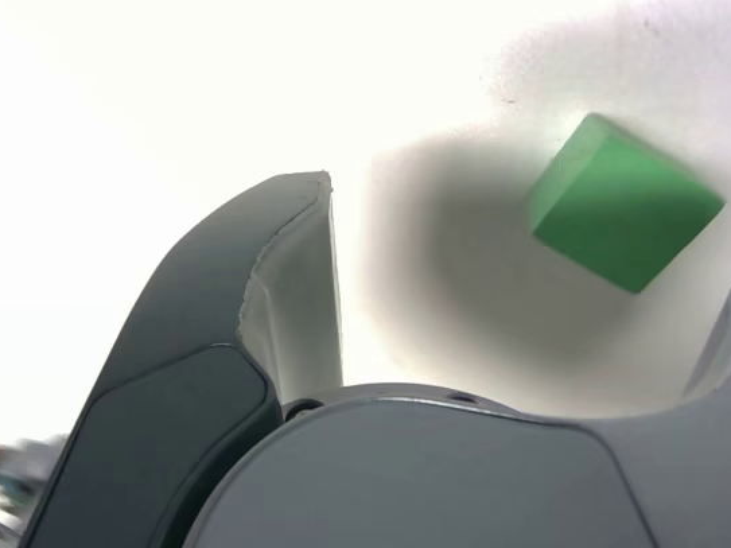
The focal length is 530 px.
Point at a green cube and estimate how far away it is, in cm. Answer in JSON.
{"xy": [623, 205], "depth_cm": 16.3}
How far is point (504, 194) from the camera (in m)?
0.21
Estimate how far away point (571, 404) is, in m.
0.24
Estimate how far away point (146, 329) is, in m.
0.08
